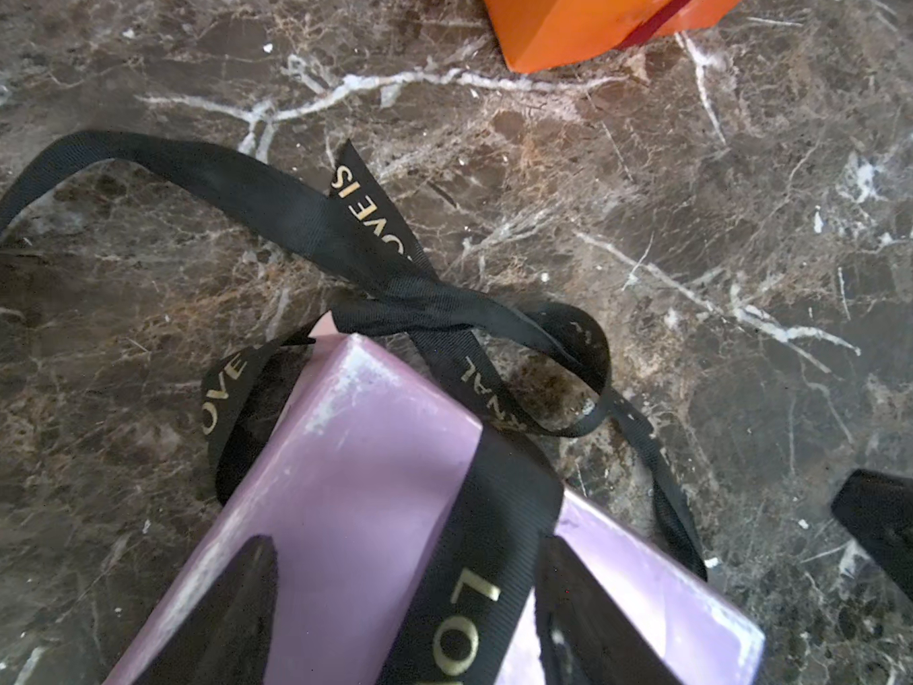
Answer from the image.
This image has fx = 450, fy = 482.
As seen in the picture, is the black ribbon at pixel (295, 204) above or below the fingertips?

Above.

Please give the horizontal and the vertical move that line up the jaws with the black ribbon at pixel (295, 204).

43 mm to the left, 40 mm up.

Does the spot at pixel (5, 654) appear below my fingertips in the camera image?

Yes.

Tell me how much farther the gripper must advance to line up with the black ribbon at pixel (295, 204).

Around 118 mm.

